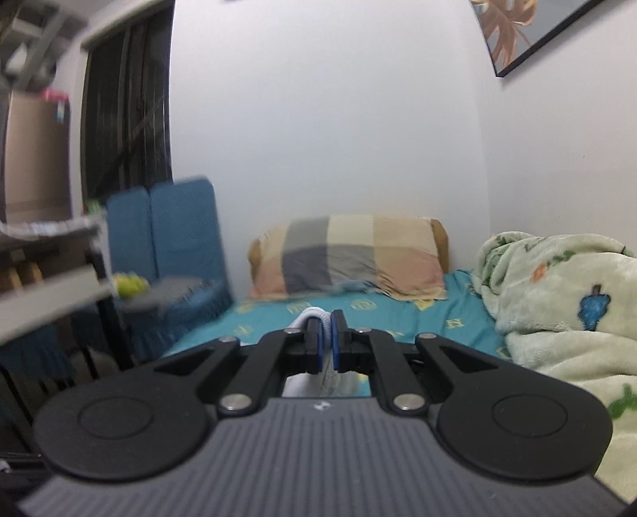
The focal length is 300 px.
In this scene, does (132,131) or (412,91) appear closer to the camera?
(412,91)

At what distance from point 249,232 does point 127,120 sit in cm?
118.1

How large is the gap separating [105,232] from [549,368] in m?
2.074

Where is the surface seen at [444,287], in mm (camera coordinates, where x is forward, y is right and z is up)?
(917, 399, -136)

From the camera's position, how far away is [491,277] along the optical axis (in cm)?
69.7

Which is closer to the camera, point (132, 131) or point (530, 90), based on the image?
point (530, 90)

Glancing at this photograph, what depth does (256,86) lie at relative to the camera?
1276 millimetres

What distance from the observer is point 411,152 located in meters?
1.244

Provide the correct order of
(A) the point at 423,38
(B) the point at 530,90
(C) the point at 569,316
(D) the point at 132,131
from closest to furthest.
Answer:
(C) the point at 569,316 < (B) the point at 530,90 < (A) the point at 423,38 < (D) the point at 132,131

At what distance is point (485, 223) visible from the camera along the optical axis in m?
1.251

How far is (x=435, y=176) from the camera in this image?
1.247 m

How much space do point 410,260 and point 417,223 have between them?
21.5 centimetres

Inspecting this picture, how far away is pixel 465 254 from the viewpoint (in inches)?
50.20

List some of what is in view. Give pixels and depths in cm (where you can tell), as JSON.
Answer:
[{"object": "garment", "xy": [315, 314]}, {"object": "pale green fleece blanket", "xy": [557, 310], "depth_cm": 30.4}, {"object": "blue chair", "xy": [175, 247], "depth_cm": 134.8}, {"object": "checked pillow", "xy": [346, 259], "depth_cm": 106.7}, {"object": "teal bedsheet", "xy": [398, 318], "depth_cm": 78.5}]

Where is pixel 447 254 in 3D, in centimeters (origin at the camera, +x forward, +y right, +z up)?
(117.5, 52.3, -3.4)

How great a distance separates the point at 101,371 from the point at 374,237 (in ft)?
5.294

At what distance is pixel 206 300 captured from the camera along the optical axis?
3.575 ft

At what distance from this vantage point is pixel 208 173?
1374 millimetres
